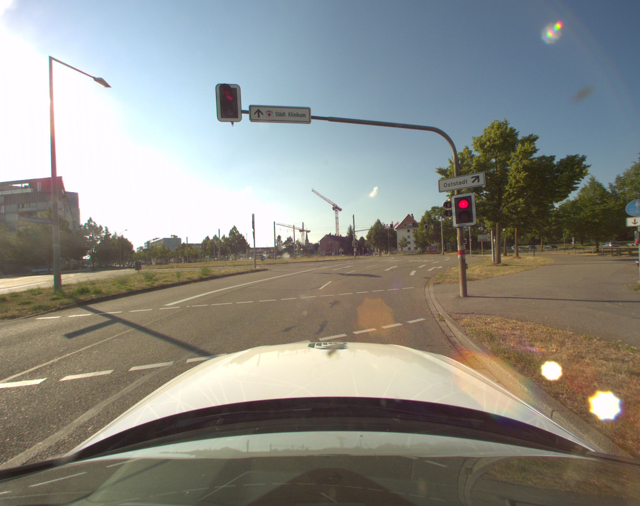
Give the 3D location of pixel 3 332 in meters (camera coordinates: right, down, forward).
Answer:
(-6.77, 1.69, 5.05)

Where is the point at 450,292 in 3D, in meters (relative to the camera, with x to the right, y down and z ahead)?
(4.38, 1.41, 8.30)

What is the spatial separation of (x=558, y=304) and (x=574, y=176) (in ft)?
37.6

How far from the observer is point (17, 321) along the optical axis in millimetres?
6006

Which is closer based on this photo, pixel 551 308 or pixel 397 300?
pixel 551 308

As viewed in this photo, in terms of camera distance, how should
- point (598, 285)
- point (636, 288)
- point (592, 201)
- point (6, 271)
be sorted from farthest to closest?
point (6, 271) → point (592, 201) → point (598, 285) → point (636, 288)

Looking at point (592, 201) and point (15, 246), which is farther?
point (15, 246)

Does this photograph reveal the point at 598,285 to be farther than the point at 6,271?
No

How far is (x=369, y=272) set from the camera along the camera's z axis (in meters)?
16.7

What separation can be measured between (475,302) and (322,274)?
1137cm

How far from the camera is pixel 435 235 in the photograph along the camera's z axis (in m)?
58.7

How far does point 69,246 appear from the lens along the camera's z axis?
48.7 m

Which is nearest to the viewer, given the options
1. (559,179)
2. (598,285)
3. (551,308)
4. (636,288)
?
(551,308)

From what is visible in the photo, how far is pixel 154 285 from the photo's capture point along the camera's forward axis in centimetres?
1125

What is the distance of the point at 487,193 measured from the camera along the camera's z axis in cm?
1599

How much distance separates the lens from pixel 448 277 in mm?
11579

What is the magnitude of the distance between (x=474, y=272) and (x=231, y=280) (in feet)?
46.0

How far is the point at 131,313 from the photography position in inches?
251

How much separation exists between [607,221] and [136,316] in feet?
108

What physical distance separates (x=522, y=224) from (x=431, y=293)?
66.0 ft

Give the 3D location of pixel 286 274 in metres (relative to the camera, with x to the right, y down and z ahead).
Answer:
(-2.71, 1.64, 17.08)

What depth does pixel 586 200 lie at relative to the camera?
90.5 feet

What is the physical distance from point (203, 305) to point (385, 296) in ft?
18.9
